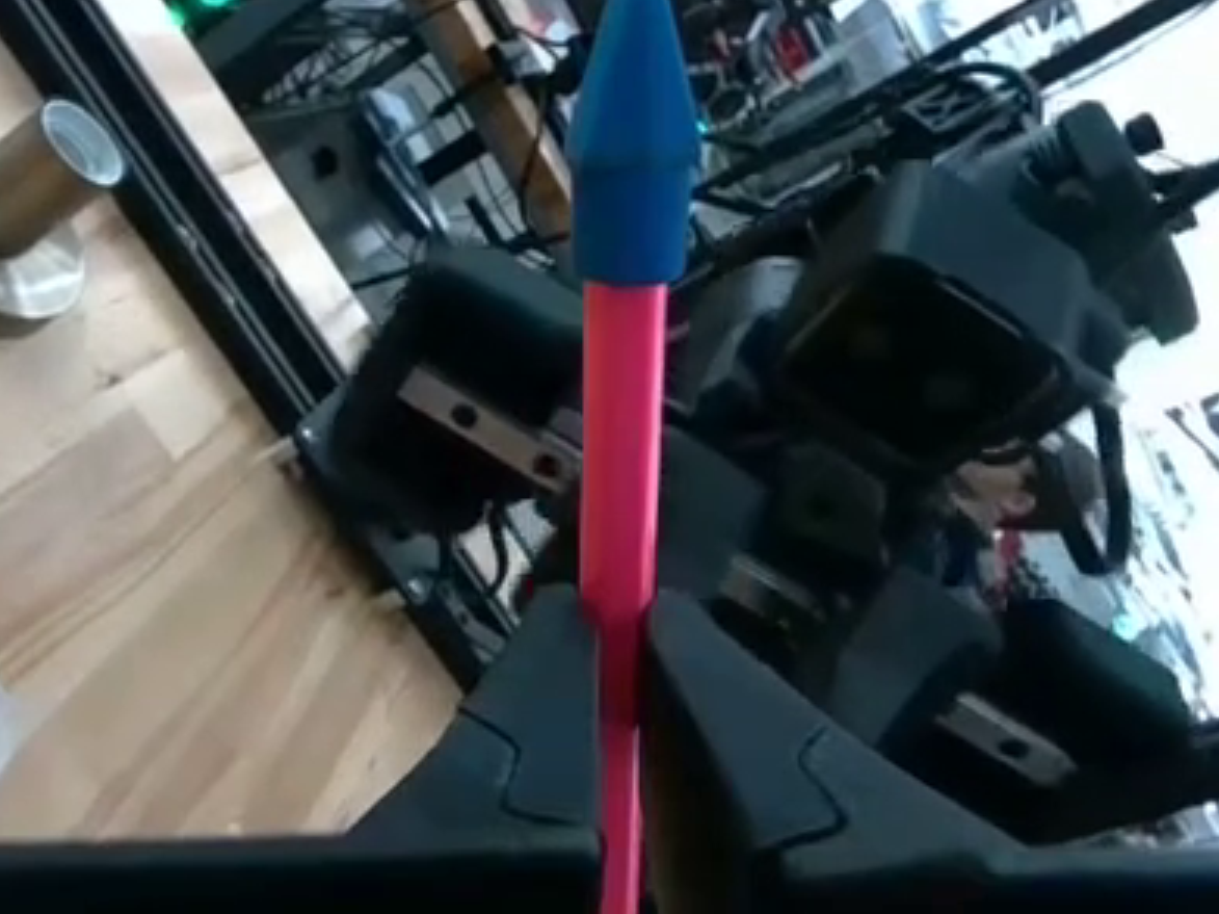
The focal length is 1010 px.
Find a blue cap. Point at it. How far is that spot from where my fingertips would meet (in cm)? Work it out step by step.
Where the fingertips would meet: pixel (634, 648), depth ≈ 11.0 cm
Blue cap: pixel (634, 132), depth ≈ 8.3 cm
Ahead = object depth − fingertip depth = 8.3 − 11.0 = -2.7 cm
Right of the fingertips ≈ -0.2 cm
Down from the fingertips ≈ -4.7 cm
Total distance = √(ahead² + right² + down²) = √((-2.7)² + (-0.2)² + (-4.7)²) = 5.4 cm
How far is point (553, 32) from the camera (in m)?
1.79
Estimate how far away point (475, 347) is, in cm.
20.7
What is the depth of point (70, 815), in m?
0.36
